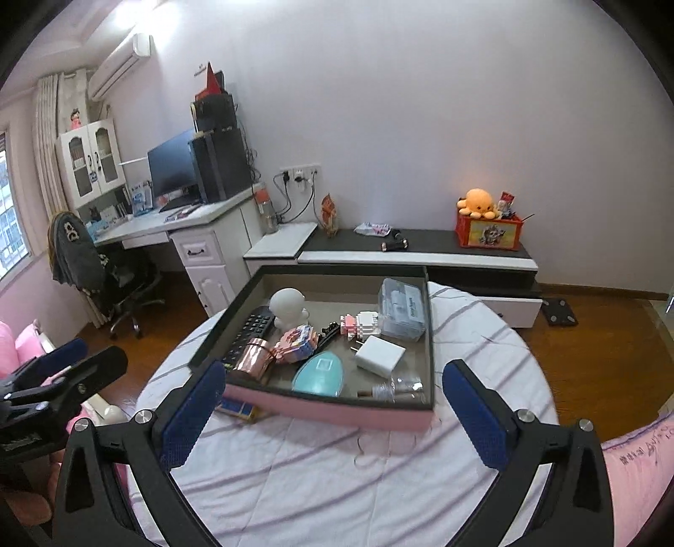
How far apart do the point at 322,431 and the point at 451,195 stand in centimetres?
135.2

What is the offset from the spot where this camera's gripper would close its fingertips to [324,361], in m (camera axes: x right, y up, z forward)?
(-0.010, -0.047, 0.160)

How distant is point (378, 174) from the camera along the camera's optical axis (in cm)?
127.8

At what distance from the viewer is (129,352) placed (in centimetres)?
140.3

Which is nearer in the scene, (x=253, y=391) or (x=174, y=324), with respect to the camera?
(x=253, y=391)

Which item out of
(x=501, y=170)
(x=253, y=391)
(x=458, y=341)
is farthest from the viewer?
(x=501, y=170)

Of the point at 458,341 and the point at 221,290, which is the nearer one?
the point at 458,341

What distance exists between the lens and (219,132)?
1052mm

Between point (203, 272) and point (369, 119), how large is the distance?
45.83 inches

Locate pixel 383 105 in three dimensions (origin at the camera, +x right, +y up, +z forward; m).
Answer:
(0.253, 0.916, 1.050)

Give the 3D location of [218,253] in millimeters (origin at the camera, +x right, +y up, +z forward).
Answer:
(-541, 166, 1143)

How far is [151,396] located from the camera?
0.967 feet

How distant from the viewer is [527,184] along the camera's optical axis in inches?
41.24

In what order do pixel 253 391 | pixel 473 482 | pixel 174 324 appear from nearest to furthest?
1. pixel 473 482
2. pixel 253 391
3. pixel 174 324

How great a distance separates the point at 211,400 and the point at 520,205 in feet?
5.274

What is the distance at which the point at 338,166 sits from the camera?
1.301 meters

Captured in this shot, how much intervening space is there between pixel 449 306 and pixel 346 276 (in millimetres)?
174

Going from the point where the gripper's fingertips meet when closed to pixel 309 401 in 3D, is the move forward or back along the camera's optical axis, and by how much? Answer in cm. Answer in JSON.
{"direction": "forward", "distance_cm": 10.7}

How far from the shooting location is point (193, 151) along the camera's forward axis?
3.432 feet

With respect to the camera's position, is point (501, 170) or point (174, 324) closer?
point (501, 170)

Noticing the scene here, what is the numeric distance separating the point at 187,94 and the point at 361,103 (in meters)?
1.161

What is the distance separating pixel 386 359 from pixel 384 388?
3.8cm

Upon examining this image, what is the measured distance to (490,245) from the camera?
111.5 centimetres

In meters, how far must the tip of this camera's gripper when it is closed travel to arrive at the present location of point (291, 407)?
0.159

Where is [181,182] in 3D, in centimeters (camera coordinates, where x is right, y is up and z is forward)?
(-98.6, 69.4, 139.0)

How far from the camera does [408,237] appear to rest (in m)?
1.312

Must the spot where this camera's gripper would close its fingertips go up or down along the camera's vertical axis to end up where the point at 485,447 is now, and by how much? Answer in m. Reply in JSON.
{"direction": "down", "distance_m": 0.018}
